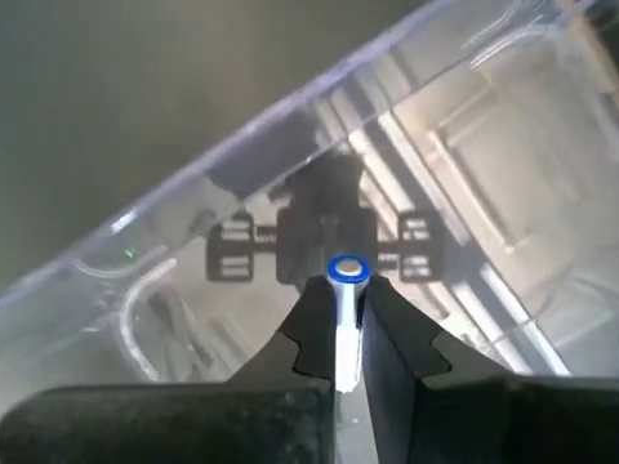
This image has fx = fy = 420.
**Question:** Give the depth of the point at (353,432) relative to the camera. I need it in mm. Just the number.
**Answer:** 178

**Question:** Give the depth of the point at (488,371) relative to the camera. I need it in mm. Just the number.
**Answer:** 61

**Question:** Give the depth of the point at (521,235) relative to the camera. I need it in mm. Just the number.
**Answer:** 169

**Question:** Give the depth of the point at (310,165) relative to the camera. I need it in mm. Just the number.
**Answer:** 171

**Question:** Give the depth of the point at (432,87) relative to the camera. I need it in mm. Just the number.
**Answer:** 166

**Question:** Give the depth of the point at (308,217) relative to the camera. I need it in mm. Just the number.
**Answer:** 172

